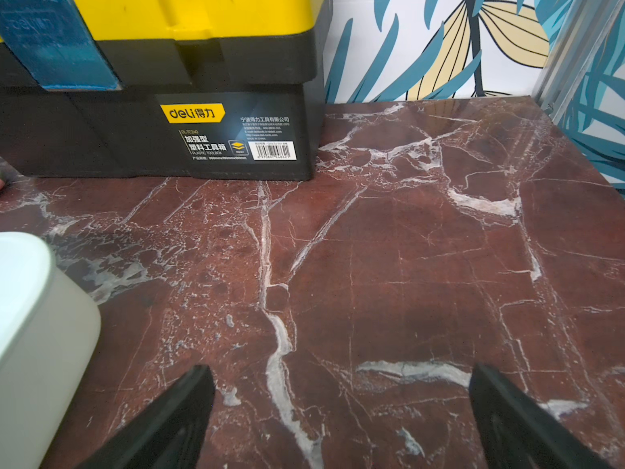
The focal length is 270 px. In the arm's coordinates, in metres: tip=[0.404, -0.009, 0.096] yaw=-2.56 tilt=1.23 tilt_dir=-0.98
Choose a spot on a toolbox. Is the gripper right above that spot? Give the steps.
Toolbox: pixel (116, 80)
Going straight down, the gripper lands at: (345, 427)
Gap right in the picture ~ -0.166 m
Gap up in the picture ~ 0.179 m
Picture right, in the arm's axes = (cos(yaw), sin(yaw)) = (cos(-2.56), sin(-2.56)) = (-0.836, -0.549)
Picture up, in the arm's axes = (-sin(yaw), cos(yaw)) = (0.549, -0.836)
Move = gap right * picture right + gap up * picture up = -0.166 * (-0.836, -0.549) + 0.179 * (0.549, -0.836) = (0.237, -0.059) m
Target = tip + move = (0.404, -0.009) + (0.237, -0.059) = (0.641, -0.068) m
Distance to move = sqrt(0.237**2 + (-0.059)**2) = 0.244 m
Lined up (within 0.02 m)? 0.244 >= 0.02, so no
